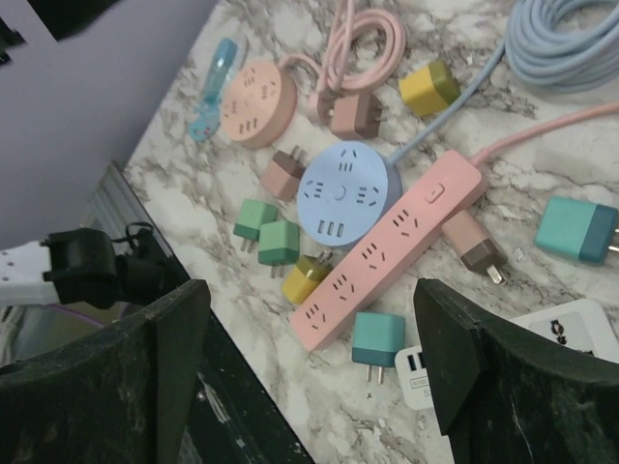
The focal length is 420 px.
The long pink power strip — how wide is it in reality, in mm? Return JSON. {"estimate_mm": 48}
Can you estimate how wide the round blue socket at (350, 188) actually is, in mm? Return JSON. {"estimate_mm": 107}
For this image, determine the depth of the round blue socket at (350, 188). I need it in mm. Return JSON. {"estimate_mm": 412}
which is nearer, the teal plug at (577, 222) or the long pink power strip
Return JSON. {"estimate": "teal plug"}
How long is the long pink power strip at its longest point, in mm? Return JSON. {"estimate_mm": 228}
